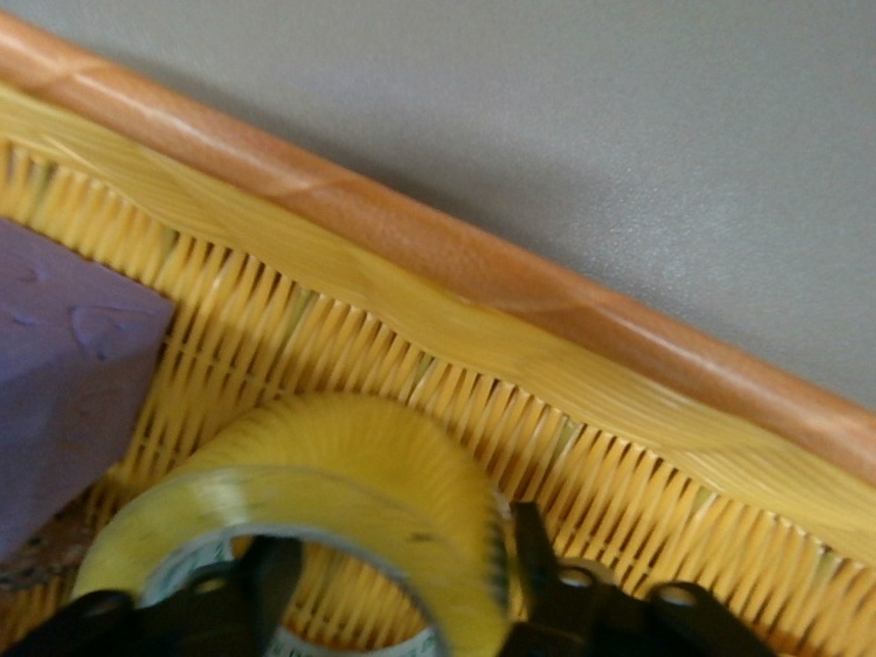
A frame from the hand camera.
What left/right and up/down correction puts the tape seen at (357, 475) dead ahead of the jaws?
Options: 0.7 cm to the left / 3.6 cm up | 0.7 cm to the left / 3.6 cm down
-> 0.7 cm to the left / 3.6 cm up
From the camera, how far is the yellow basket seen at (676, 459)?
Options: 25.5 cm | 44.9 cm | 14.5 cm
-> 14.5 cm
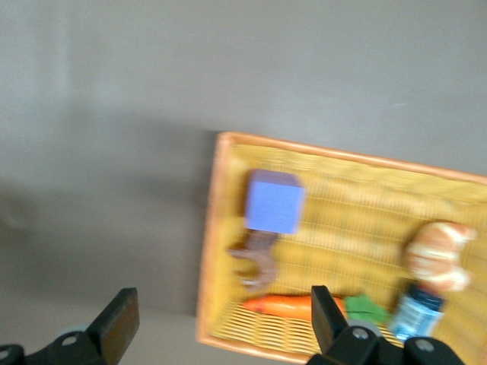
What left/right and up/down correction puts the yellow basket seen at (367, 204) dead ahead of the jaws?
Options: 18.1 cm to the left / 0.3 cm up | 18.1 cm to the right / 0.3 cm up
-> 18.1 cm to the right / 0.3 cm up
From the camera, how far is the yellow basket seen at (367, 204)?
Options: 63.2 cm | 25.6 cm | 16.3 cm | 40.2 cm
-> 40.2 cm
